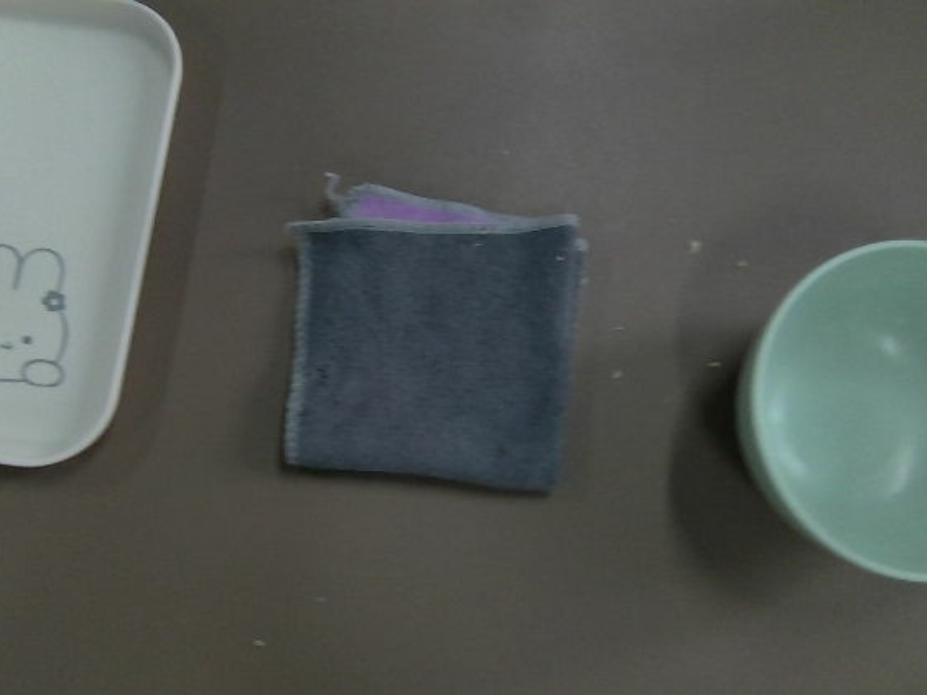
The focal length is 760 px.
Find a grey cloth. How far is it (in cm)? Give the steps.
Location: (437, 325)
Endpoints: (297, 335), (570, 354)
Size in pixels = sqrt((570 - 297)^2 + (354 - 335)^2) = 274 px
Physical size ≈ 12.3 cm
Depth = focal length * physical size / size in pixels = 760 * 12.3 / 274 = 34.1 cm
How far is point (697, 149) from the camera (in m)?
0.370
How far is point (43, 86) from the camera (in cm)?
36.2
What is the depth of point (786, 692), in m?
0.336
